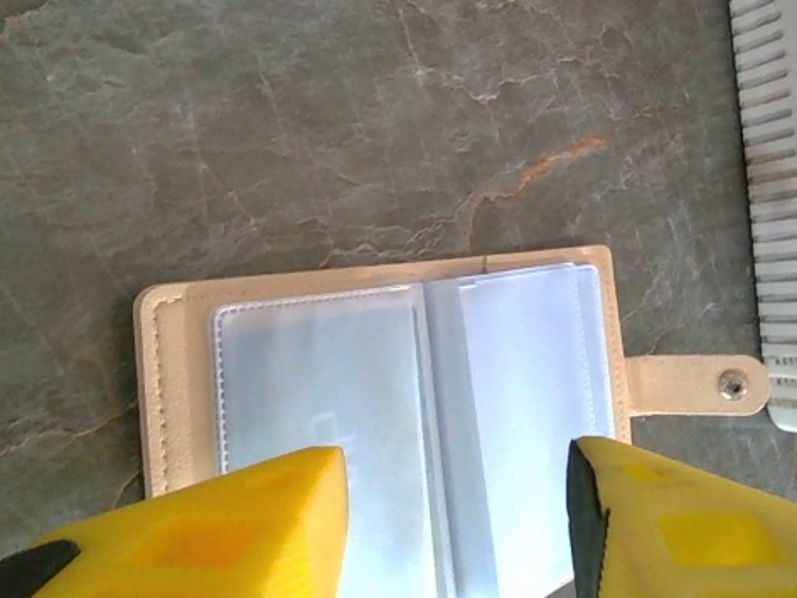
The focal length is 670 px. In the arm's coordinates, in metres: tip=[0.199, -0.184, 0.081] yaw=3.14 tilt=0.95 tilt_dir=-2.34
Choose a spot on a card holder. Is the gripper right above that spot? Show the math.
Card holder: at (406, 379)
Where the gripper would land: (251, 435)
Gap right in the image: about 0.041 m
Gap up in the image: about 0.010 m
Image right, in the arm's axes = (cos(yaw), sin(yaw)) = (cos(3.14), sin(3.14)) = (-1.000, 0.002)
Image up, in the arm's axes = (-sin(yaw), cos(yaw)) = (-0.002, -1.000)
Move = gap right * image right + gap up * image up = 0.041 * (-1.000, 0.002) + 0.010 * (-0.002, -1.000) = (-0.041, -0.010) m
Goal = tip + move = (0.199, -0.184) + (-0.041, -0.010) = (0.158, -0.194) m
Length of the move = sqrt((-0.041)^2 + (-0.010)^2) = 0.042 m
Lined up (within 0.02 m)? 0.042 >= 0.02, so no
